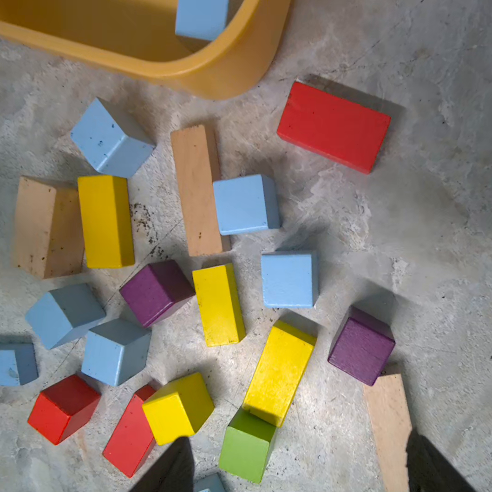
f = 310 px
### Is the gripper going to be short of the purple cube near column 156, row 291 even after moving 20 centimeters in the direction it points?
Nope

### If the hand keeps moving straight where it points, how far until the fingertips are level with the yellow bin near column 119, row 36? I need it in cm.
18.7 centimeters

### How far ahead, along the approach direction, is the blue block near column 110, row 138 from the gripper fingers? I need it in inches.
5.5 inches

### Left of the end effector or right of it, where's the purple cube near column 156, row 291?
Left

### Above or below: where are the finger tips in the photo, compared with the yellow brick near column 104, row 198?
Below

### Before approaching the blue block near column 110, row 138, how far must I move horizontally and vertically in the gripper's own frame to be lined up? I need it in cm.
11.2 centimeters left, 7.3 centimeters up

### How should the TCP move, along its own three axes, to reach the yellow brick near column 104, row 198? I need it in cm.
13.0 centimeters left, 3.7 centimeters up, 14.8 centimeters forward

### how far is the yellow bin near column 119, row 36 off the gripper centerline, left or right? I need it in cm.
11.7 centimeters left

